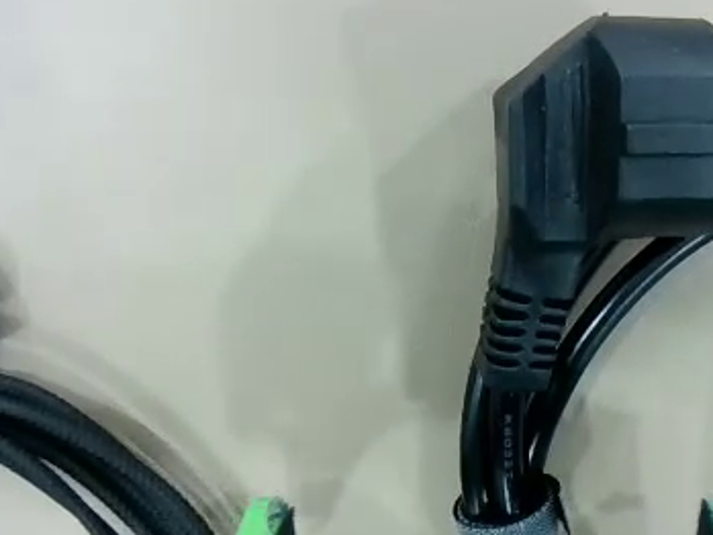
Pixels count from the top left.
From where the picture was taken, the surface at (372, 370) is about 15cm away.
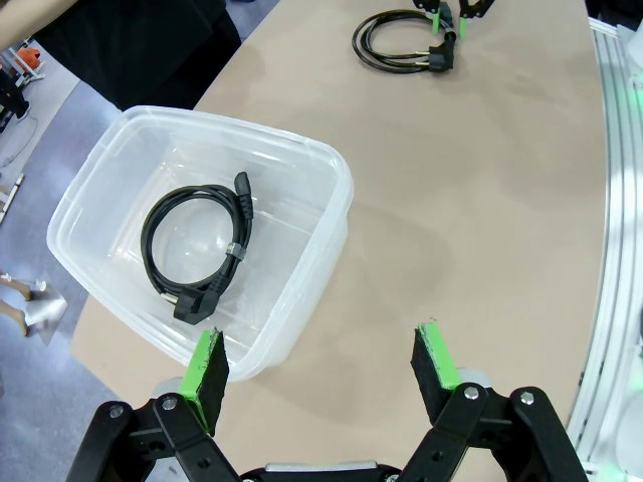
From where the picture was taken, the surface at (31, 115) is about 258cm away.
